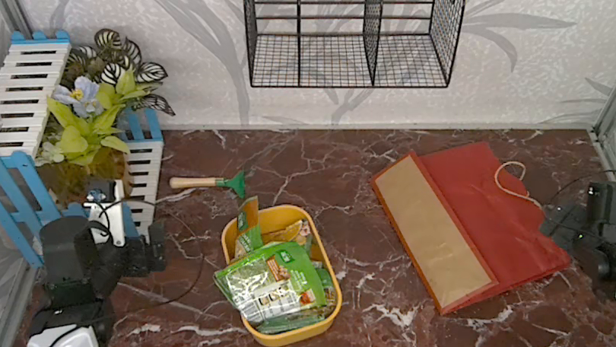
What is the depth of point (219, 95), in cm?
121.5
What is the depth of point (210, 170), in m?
1.169
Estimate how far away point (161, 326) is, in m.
0.945
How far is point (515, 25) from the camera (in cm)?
108.4
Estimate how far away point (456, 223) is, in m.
1.012
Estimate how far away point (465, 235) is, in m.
0.994
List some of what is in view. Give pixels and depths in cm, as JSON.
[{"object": "small green rake", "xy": [239, 184], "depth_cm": 116.1}, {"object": "black wire basket", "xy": [308, 21], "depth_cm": 107.8}]
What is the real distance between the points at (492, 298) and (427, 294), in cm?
11.2
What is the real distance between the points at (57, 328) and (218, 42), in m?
0.670
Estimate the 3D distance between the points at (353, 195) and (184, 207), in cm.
33.6
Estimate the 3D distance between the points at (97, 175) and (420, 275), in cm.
62.4
